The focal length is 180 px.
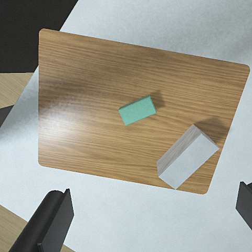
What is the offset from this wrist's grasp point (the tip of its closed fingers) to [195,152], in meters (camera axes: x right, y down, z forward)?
(0.088, 0.001, 0.165)

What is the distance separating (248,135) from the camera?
293 millimetres

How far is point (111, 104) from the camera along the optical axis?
30.0cm

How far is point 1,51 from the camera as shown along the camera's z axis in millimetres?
720

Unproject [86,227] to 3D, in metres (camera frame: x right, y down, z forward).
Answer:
(-0.085, 0.219, 0.386)

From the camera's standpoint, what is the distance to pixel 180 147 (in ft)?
0.914

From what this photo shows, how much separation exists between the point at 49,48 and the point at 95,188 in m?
0.262

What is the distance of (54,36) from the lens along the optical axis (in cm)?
27.6

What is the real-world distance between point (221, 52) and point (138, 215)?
1.094 feet

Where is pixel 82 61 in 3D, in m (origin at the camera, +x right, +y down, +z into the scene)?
(-0.069, -0.102, 0.284)

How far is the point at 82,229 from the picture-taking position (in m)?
0.389

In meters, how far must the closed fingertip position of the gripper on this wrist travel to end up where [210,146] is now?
0.194

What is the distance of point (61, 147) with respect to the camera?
0.333 meters

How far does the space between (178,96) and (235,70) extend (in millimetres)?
93

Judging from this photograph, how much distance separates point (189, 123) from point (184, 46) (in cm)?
12.1

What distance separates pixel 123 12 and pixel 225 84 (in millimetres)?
189

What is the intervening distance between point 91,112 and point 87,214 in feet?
0.722

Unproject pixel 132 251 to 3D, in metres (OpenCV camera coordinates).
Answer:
(0.015, 0.279, 0.395)

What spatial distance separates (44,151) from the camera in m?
0.338

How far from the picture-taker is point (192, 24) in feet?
0.832
